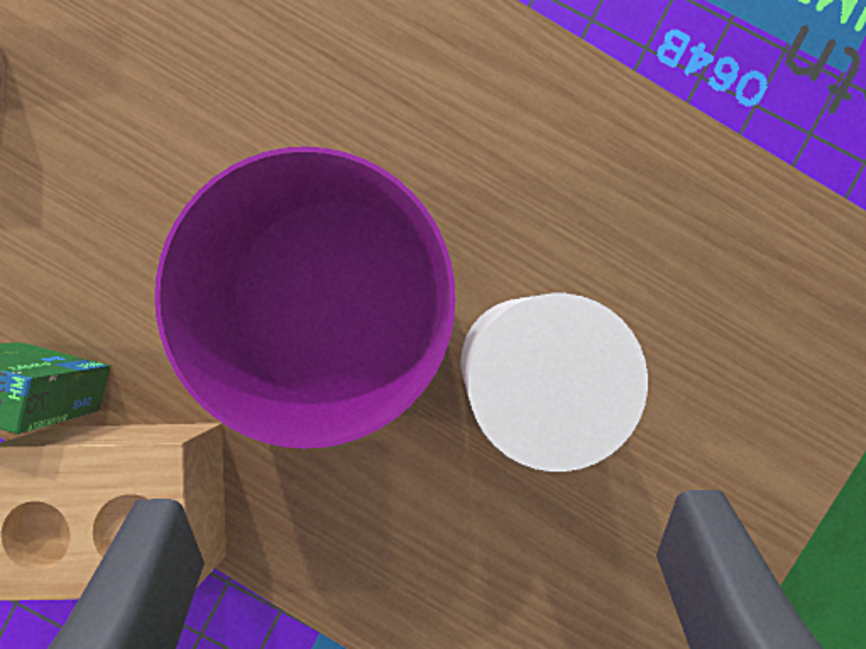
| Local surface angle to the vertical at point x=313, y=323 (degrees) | 90 degrees |
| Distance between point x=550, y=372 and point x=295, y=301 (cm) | 12.6cm |
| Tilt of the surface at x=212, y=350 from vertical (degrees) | 8 degrees |
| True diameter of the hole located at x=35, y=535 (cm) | 2.8cm |
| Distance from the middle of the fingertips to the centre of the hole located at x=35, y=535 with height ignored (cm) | 16.6cm |
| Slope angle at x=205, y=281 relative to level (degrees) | 81 degrees |
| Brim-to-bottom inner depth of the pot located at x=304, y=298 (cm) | 5.7cm |
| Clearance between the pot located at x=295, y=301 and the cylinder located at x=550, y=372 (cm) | 0.8cm |
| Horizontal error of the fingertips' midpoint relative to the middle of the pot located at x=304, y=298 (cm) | 6.3cm |
